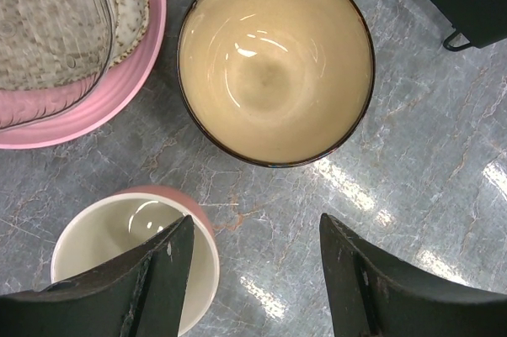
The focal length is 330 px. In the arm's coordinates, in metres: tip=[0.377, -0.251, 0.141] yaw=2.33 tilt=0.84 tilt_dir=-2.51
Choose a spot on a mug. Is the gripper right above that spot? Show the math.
Mug: pixel (129, 240)
Where the gripper would land: (236, 197)
Error right in the picture ≈ -0.085 m
Error up in the picture ≈ -0.033 m
Picture right, in the arm's axes = (cos(yaw), sin(yaw)) = (cos(2.33), sin(2.33)) = (-0.688, 0.725)
Picture up, in the arm's axes = (-sin(yaw), cos(yaw)) = (-0.725, -0.688)
Move = error right × picture right + error up × picture up = -0.085 × (-0.688, 0.725) + (-0.033) × (-0.725, -0.688) = (0.082, -0.039) m
New position = tip + move = (0.377, -0.251) + (0.082, -0.039) = (0.459, -0.290) m
Length of the move = √(0.082² + (-0.039)²) = 0.091 m
Lined up (within 0.02 m)? 0.091 ≥ 0.02, so no
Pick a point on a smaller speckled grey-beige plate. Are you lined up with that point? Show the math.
Smaller speckled grey-beige plate: pixel (132, 15)
Where the gripper would land: (236, 197)
Error right in the picture ≈ -0.076 m
Error up in the picture ≈ 0.136 m
Picture right, in the arm's axes = (cos(yaw), sin(yaw)) = (cos(2.33), sin(2.33)) = (-0.688, 0.725)
Picture up, in the arm's axes = (-sin(yaw), cos(yaw)) = (-0.725, -0.688)
Move = error right × picture right + error up × picture up = -0.076 × (-0.688, 0.725) + 0.136 × (-0.725, -0.688) = (-0.046, -0.149) m
New position = tip + move = (0.377, -0.251) + (-0.046, -0.149) = (0.331, -0.400) m
Length of the move = √((-0.046)² + (-0.149)²) = 0.156 m
Lined up (within 0.02 m)? 0.156 ≥ 0.02, so no
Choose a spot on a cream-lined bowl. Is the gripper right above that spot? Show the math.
Cream-lined bowl: pixel (275, 64)
Where the gripper would land: (236, 197)
Error right in the picture ≈ 0.031 m
Error up in the picture ≈ 0.107 m
Picture right, in the arm's axes = (cos(yaw), sin(yaw)) = (cos(2.33), sin(2.33)) = (-0.688, 0.725)
Picture up, in the arm's axes = (-sin(yaw), cos(yaw)) = (-0.725, -0.688)
Move = error right × picture right + error up × picture up = 0.031 × (-0.688, 0.725) + 0.107 × (-0.725, -0.688) = (-0.099, -0.051) m
New position = tip + move = (0.377, -0.251) + (-0.099, -0.051) = (0.278, -0.302) m
Length of the move = √((-0.099)² + (-0.051)²) = 0.111 m
Lined up (within 0.02 m)? 0.111 ≥ 0.02, so no
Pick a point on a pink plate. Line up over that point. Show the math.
Pink plate: pixel (113, 106)
Where the gripper would land: (236, 197)
Error right in the picture ≈ -0.087 m
Error up in the picture ≈ 0.068 m
Picture right, in the arm's axes = (cos(yaw), sin(yaw)) = (cos(2.33), sin(2.33)) = (-0.688, 0.725)
Picture up, in the arm's axes = (-sin(yaw), cos(yaw)) = (-0.725, -0.688)
Move = error right × picture right + error up × picture up = -0.087 × (-0.688, 0.725) + 0.068 × (-0.725, -0.688) = (0.011, -0.110) m
New position = tip + move = (0.377, -0.251) + (0.011, -0.110) = (0.388, -0.361) m
Length of the move = √(0.011² + (-0.110)²) = 0.111 m
Already lined up (within 0.02 m)? 0.111 ≥ 0.02, so no
